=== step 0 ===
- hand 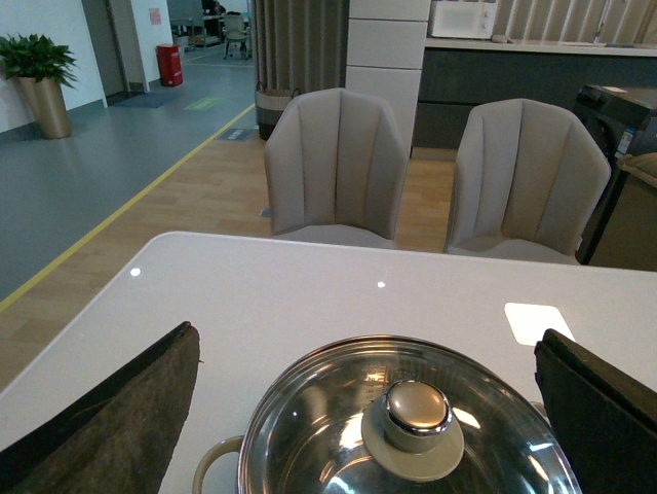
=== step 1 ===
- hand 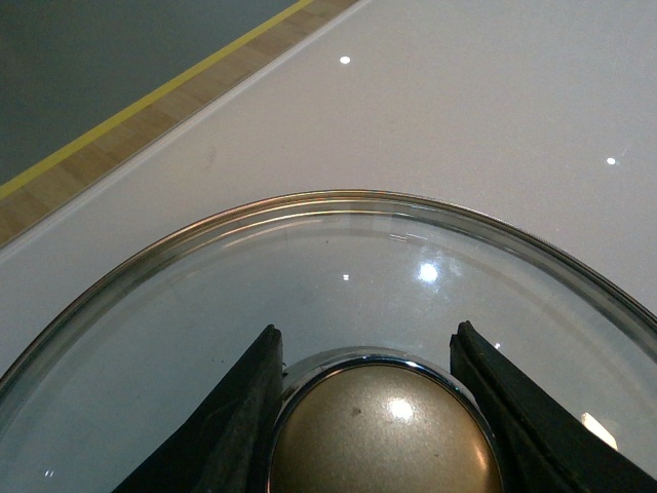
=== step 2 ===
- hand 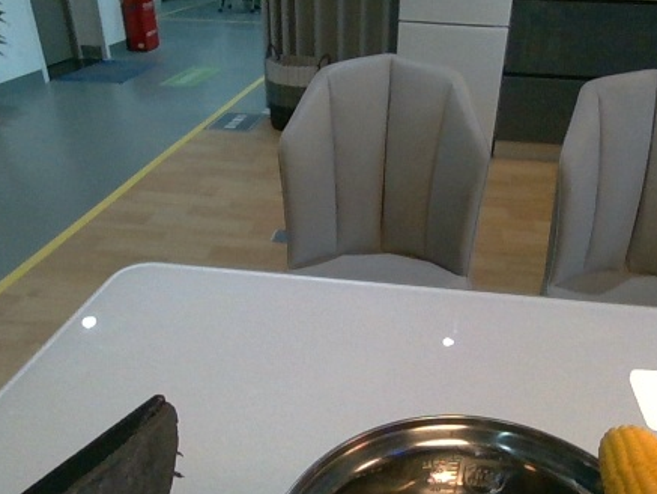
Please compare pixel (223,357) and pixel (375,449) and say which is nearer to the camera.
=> Pixel (375,449).
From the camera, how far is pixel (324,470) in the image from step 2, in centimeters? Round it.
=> Roughly 36 centimeters.
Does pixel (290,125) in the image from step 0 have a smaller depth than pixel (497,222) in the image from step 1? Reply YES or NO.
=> NO.
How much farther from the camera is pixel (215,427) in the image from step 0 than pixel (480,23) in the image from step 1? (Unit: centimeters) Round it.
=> 17 centimeters.
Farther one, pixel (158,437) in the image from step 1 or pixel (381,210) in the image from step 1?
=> Pixel (381,210) in the image from step 1.
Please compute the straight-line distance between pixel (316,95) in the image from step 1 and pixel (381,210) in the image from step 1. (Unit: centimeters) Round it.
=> Roughly 11 centimeters.
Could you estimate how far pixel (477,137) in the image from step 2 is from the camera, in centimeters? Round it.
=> Roughly 131 centimeters.
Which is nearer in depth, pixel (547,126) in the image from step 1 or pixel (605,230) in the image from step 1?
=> Pixel (605,230) in the image from step 1.
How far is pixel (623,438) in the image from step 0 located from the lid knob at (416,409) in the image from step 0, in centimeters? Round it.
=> Roughly 20 centimeters.
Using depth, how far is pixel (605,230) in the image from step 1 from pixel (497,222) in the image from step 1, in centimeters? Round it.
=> Roughly 5 centimeters.
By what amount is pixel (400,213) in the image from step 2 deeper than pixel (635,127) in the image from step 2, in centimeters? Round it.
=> Roughly 20 centimeters.
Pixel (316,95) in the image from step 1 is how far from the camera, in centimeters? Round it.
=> Roughly 25 centimeters.
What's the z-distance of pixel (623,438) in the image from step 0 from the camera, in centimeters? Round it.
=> Roughly 7 centimeters.
